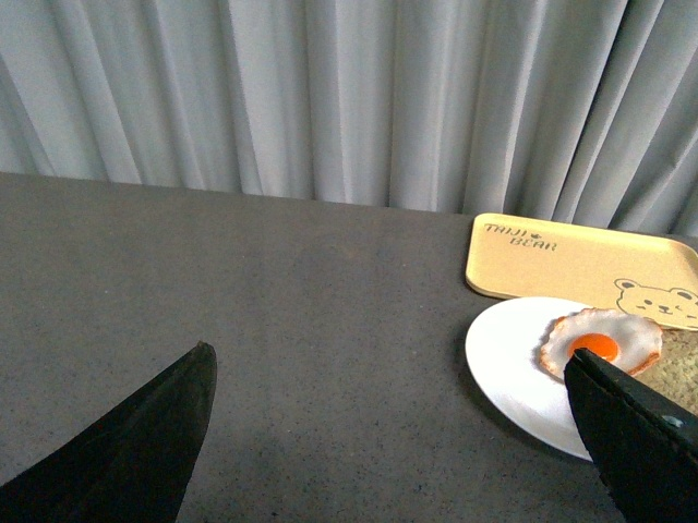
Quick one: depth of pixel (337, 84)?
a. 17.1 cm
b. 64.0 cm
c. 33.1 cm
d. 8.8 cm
b
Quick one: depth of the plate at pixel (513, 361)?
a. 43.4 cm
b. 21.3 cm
a
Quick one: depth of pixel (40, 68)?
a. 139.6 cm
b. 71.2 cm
b
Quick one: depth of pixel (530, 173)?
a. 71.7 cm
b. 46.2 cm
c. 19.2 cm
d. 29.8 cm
a
